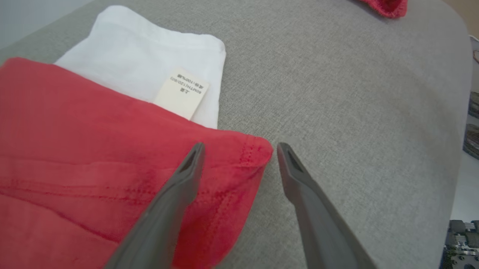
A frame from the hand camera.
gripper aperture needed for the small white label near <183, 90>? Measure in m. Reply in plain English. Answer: Around 0.028 m, I'd say.
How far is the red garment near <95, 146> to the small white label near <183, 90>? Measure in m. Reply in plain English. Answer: My estimate is 0.063 m.
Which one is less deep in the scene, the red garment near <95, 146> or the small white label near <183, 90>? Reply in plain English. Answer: I'd say the red garment.
